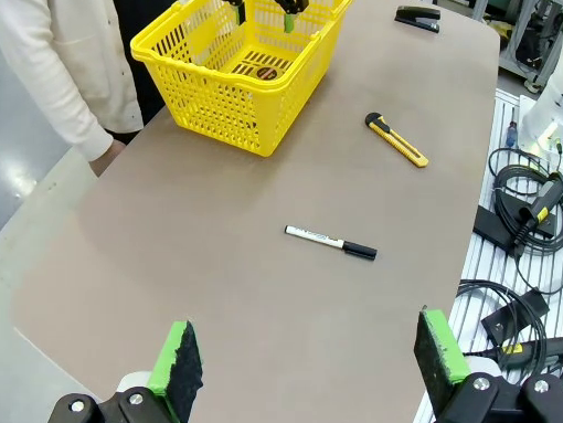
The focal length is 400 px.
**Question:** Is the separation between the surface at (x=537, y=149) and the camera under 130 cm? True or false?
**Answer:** true

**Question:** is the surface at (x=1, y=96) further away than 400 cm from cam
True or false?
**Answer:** false

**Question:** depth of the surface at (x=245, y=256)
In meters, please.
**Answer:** Roughly 0.564 m.

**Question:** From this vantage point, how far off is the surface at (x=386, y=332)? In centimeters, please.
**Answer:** I'd say 50.4 cm.

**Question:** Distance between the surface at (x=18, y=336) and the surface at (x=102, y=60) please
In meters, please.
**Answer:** Straight line: 1.299 m.

